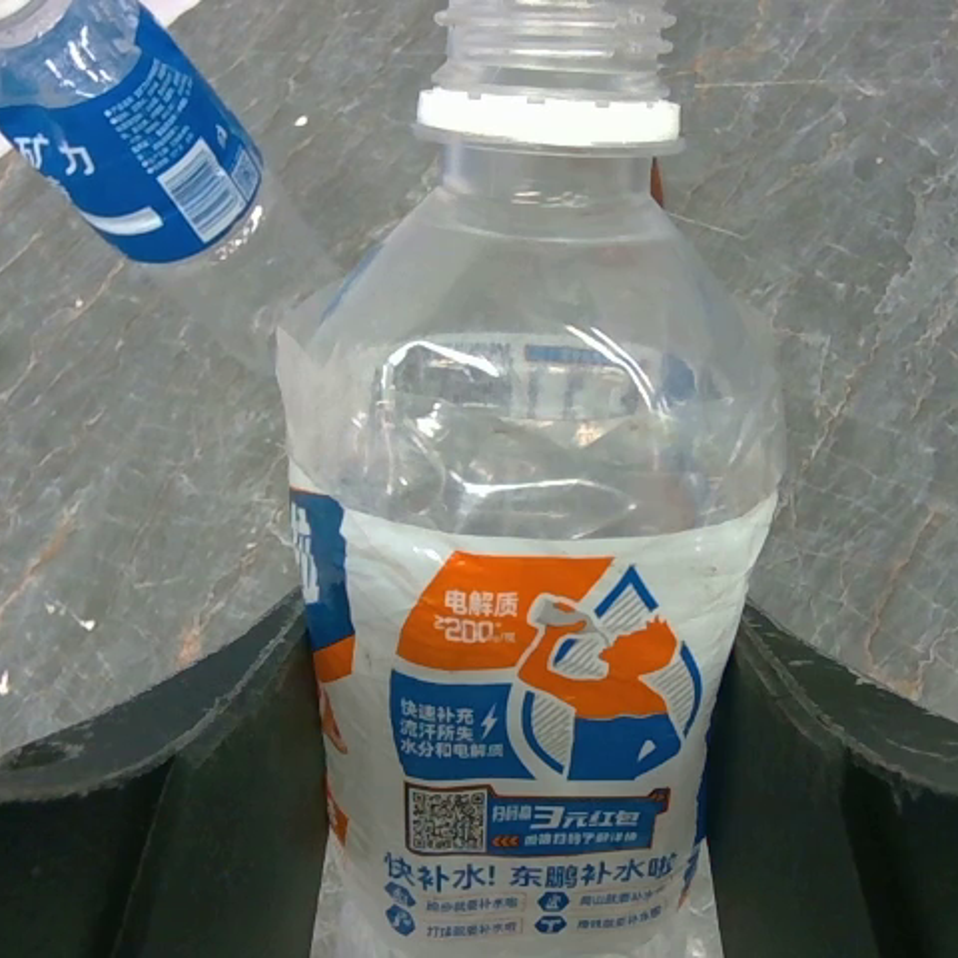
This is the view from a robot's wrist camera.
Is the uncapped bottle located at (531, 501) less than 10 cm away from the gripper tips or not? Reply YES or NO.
YES

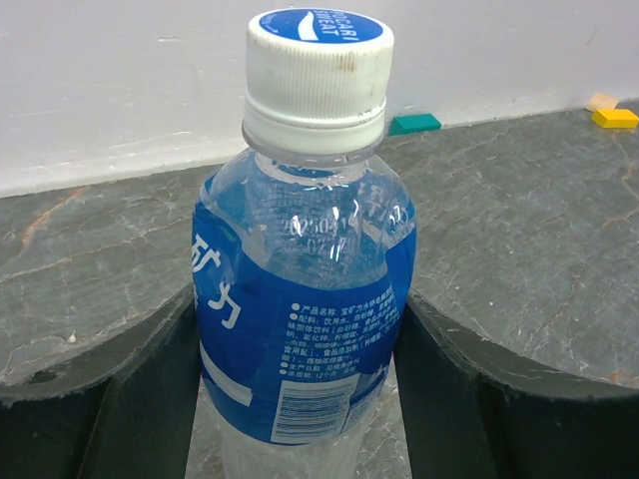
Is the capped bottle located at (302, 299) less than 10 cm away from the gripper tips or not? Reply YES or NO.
YES

